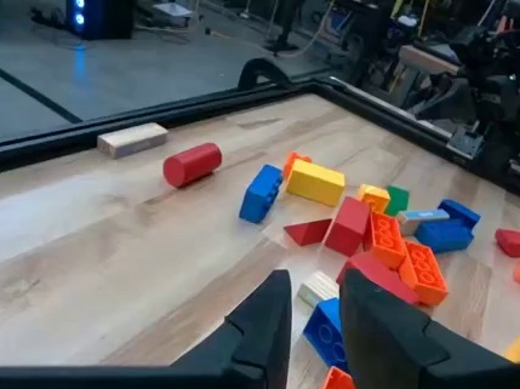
Operator: What lateral offset do the fingertips have to make up to be aligned with the orange brick at (420, 270)?
Robot: To be in line with the orange brick at (420, 270), the fingertips should slide 12.2 centimeters right.
Operator: Say how far the tool tip is from the blue brick at (261, 195).
Robot: The gap between the jaw tips and the blue brick at (261, 195) is about 26.0 centimeters.
Operator: find the forward offset of the red block at (349, 228) from the fingertips along the gripper's axis
Robot: Only counting the approach direction, the red block at (349, 228) is forward of the fingertip plane by 25.0 centimeters.
Operator: How far is it, along the gripper's heading, from the fingertips to the wooden block at (120, 143)?
Robot: The gripper's remaining advance to be level with the wooden block at (120, 143) is 30.0 centimeters.
Operator: How much do the fingers need to go left or right to get in line with the wooden block at (120, 143)?
Robot: Laterally, the wooden block at (120, 143) lies away from the gripper tips by 16.8 centimeters left.
Operator: left or right to line up w/ the red block at (349, 228)?
Robot: To bring the tool in line with the red block at (349, 228), nudge it right.
